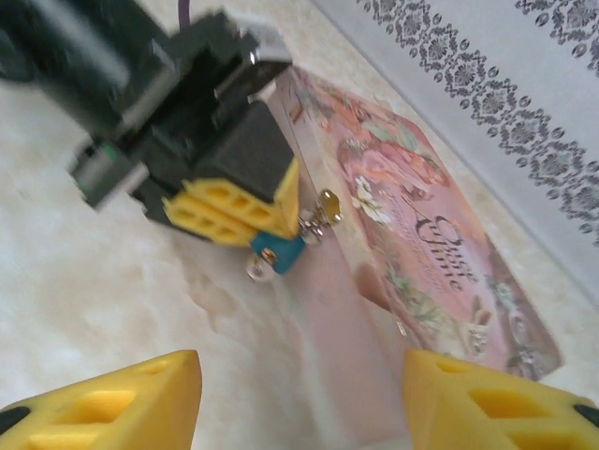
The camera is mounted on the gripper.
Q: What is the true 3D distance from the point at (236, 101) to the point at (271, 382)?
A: about 18.9 centimeters
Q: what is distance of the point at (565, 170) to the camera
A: about 48.5 centimeters
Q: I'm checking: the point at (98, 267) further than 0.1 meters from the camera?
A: yes
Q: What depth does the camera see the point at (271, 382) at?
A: about 25.9 centimeters
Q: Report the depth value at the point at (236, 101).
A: about 17.5 centimeters
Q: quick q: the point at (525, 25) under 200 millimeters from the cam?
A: no
